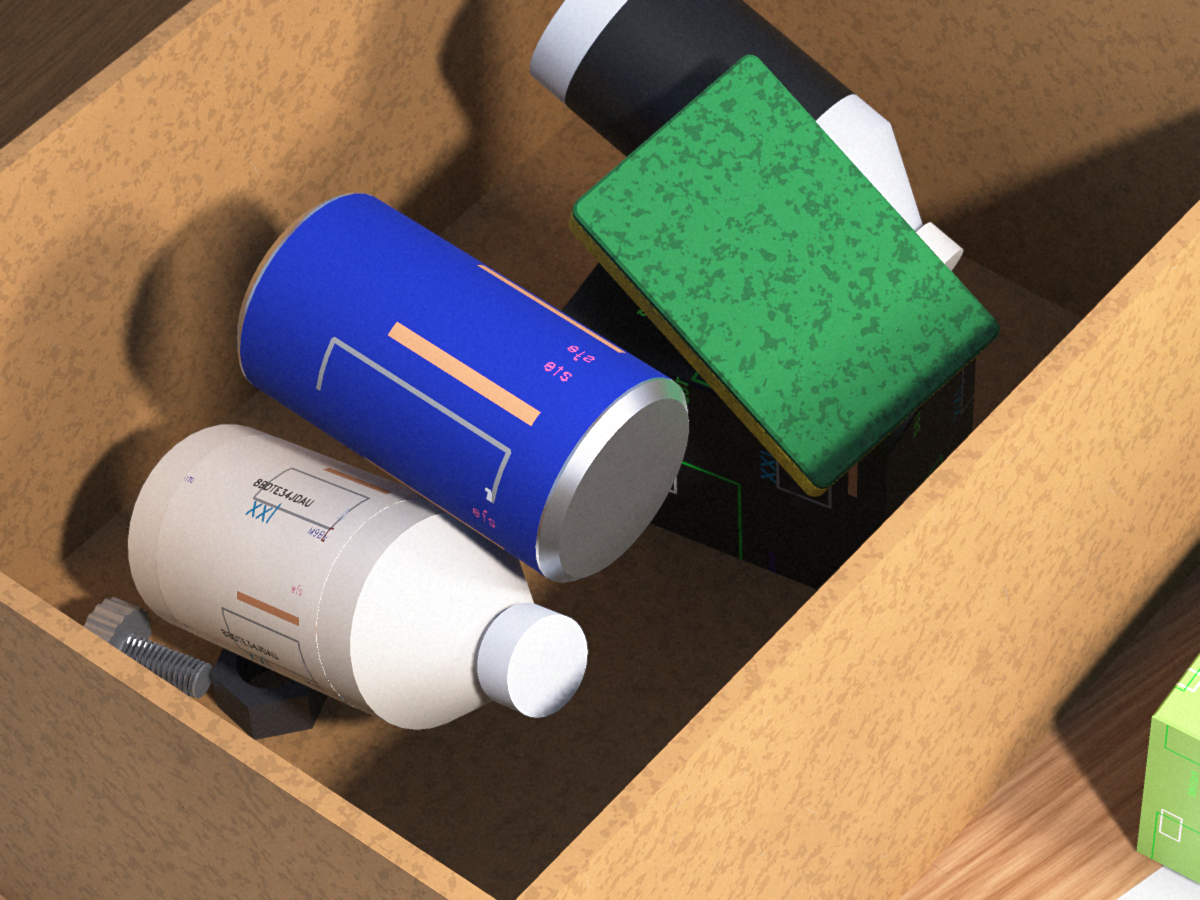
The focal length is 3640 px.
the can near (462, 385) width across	65mm
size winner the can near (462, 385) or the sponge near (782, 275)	the can
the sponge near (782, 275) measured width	76mm
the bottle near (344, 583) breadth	64mm
